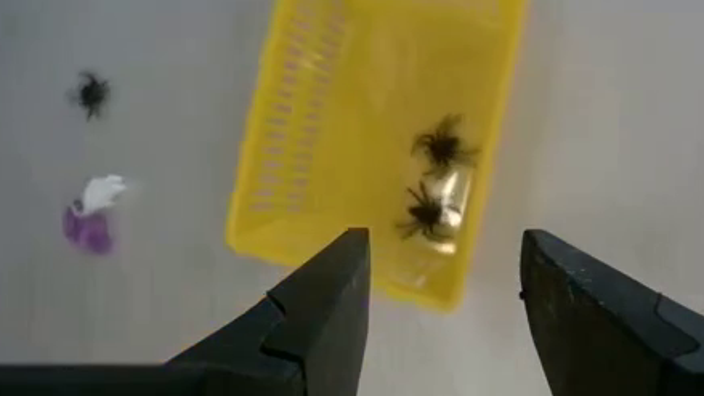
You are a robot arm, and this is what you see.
Checking: how far is the yellow basket seen at (319,95) from my camera right now? Use a full sentence.
=> From where the picture was taken, the yellow basket seen at (319,95) is about 27.9 cm away.
Determine whether point (650,145) is positioned farther from the camera than point (242,68).
=> nope
Point (549,181) is how far from the camera? Use a full sentence.
=> Point (549,181) appears at a camera distance of 24.5 cm.
Camera distance of point (521,100)? Use a full sentence.
=> Looking through the camera, point (521,100) is about 25.1 cm away.
What's the camera's distance to point (420,48)? Use a full sentence.
=> The estimated depth of point (420,48) from the camera is 27.0 cm.
